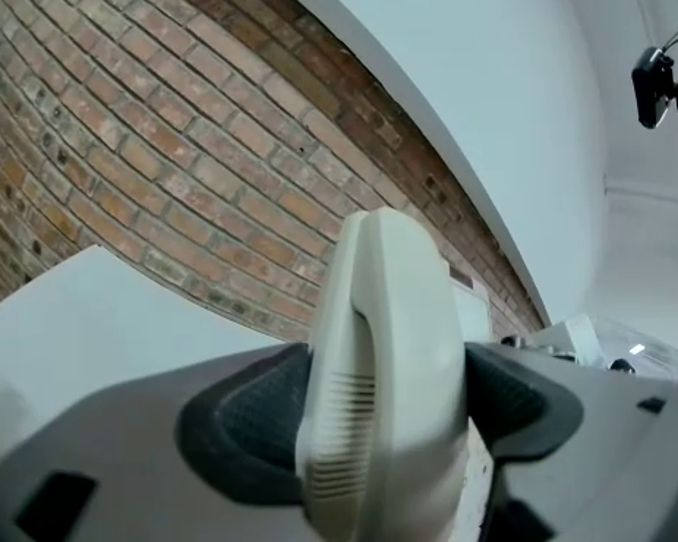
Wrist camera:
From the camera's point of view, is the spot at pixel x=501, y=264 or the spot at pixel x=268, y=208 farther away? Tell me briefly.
That's the spot at pixel x=501, y=264.
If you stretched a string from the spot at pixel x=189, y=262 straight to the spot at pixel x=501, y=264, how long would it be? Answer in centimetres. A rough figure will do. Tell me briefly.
About 115 cm apart.
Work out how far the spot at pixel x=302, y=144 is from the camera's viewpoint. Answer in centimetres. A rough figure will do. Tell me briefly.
That's 45 cm.
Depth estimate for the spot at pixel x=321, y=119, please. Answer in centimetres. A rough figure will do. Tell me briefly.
I'd estimate 44 cm.
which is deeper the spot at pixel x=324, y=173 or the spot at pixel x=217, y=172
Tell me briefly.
It's the spot at pixel x=324, y=173.
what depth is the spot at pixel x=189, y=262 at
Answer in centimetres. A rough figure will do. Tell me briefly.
47 cm from the camera.
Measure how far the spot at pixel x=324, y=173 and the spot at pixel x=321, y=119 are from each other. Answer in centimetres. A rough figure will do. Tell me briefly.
Around 13 cm.
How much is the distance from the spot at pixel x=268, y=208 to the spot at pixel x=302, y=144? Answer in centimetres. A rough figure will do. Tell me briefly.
Best guess: 16 cm.
